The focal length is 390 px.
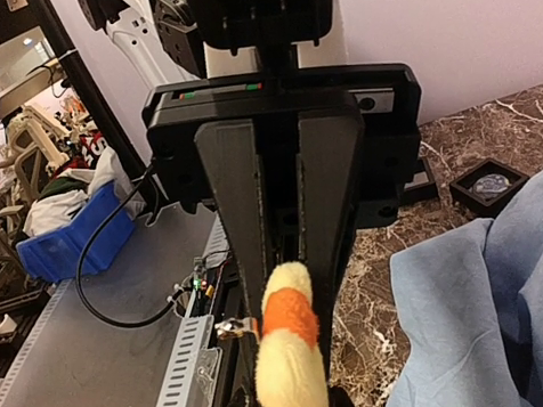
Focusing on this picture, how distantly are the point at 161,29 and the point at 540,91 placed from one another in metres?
0.59

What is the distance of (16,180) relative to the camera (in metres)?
2.79

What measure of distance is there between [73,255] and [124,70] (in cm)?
34.9

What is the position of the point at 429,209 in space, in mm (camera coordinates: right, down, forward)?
(183, 7, 427)

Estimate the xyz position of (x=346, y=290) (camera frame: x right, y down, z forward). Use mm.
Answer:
(75, 88, 384)

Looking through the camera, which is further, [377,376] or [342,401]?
[377,376]

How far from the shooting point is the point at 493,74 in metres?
0.56

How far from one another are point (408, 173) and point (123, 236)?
0.66 metres

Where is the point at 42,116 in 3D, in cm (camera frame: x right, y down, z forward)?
(-75.7, -28.4, 112.0)

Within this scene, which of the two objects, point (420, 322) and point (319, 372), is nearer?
point (319, 372)

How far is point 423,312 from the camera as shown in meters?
0.25

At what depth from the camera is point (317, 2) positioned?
3.36 inches

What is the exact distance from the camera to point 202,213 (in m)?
0.67

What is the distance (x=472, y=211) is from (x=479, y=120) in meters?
0.22

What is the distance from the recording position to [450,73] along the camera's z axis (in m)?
0.57

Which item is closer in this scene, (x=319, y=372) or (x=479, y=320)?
(x=319, y=372)

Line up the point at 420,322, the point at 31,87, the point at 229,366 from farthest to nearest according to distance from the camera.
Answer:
1. the point at 31,87
2. the point at 229,366
3. the point at 420,322

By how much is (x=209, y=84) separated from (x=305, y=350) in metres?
0.10

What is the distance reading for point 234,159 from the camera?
0.372ft

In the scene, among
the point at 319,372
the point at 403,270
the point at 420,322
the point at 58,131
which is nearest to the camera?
the point at 319,372

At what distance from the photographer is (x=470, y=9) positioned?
51.9 centimetres

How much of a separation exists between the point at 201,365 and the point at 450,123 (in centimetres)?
49.5

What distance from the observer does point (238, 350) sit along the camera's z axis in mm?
380
